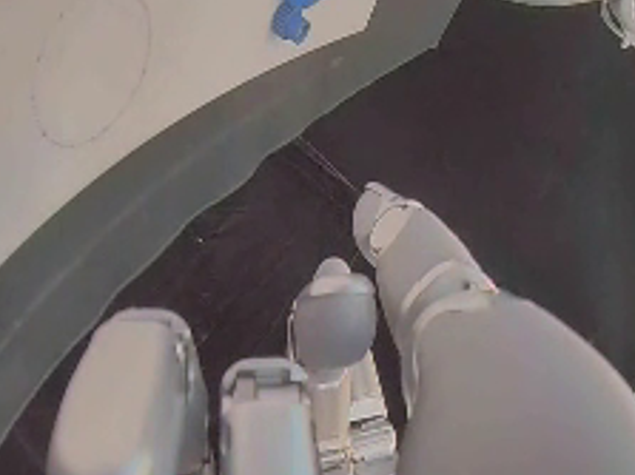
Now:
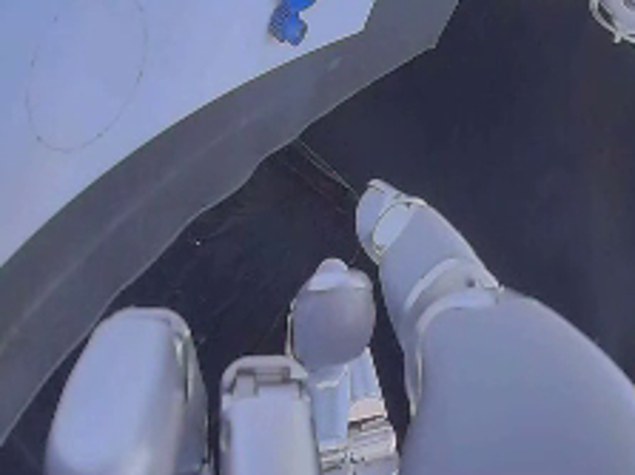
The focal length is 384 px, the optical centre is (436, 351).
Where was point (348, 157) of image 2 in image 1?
[350, 155]
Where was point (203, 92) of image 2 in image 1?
[206, 89]
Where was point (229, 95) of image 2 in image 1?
[232, 92]
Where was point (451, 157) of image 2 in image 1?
[453, 156]
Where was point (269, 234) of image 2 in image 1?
[271, 232]
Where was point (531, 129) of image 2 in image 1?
[533, 128]
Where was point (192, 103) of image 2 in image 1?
[195, 100]
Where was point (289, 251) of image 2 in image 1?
[291, 249]
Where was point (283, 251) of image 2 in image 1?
[285, 249]
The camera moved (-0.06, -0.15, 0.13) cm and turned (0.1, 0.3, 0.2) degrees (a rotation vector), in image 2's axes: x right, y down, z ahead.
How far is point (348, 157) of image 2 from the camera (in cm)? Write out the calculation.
Same point in image 1: (350, 155)
Lens distortion: too large to triangulate
Depth by eye: about 89.5 cm
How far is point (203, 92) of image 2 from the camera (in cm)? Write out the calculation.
Same point in image 1: (206, 89)
Lens distortion: too large to triangulate
Depth by eye: about 19.2 cm
